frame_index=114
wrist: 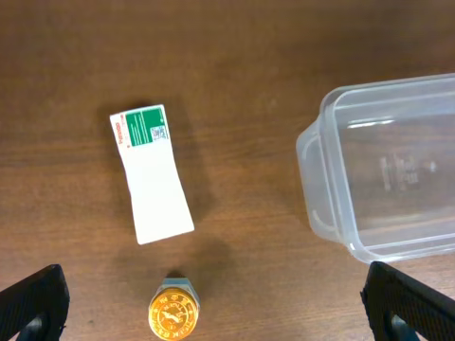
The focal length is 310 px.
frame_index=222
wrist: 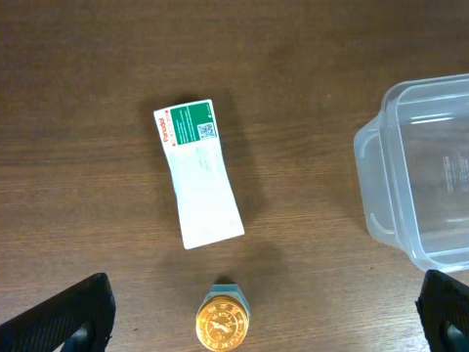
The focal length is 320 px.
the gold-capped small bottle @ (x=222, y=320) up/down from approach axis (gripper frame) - 12 cm down.
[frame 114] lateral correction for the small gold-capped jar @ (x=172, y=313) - 4 cm left.
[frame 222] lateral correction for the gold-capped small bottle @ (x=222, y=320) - Left.
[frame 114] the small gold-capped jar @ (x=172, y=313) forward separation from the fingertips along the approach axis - 10 cm.
